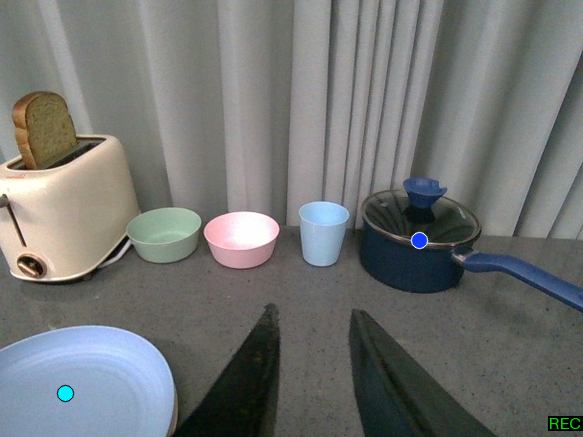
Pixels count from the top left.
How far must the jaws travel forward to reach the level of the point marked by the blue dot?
14.0 inches.
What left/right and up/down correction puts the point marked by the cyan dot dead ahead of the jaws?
8.6 inches left, 10.1 inches down.
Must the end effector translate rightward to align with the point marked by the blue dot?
Yes.
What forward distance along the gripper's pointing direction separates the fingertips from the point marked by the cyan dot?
6.7 inches.
